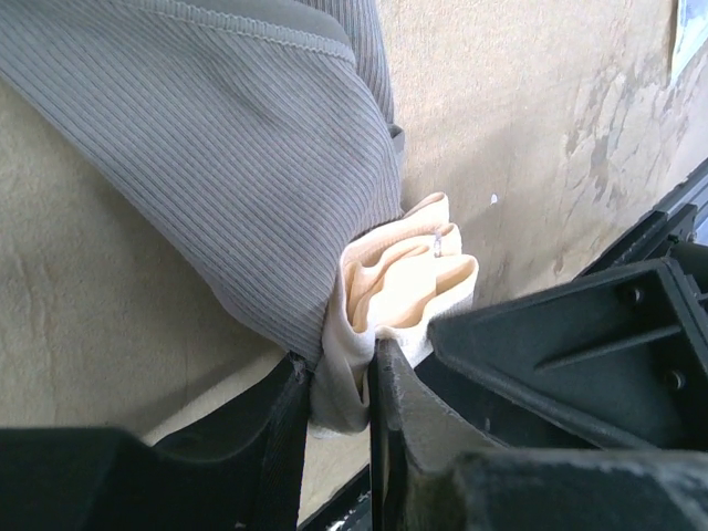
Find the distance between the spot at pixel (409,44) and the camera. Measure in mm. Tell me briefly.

The spot at pixel (409,44) sits about 161 millimeters away.

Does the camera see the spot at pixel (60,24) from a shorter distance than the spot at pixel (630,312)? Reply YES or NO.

YES

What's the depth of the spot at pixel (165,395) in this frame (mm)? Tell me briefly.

Approximately 136 millimeters.

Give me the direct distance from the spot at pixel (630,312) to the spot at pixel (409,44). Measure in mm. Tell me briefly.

119 millimeters or so.

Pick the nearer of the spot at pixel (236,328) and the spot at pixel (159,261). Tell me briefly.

That would be the spot at pixel (159,261).

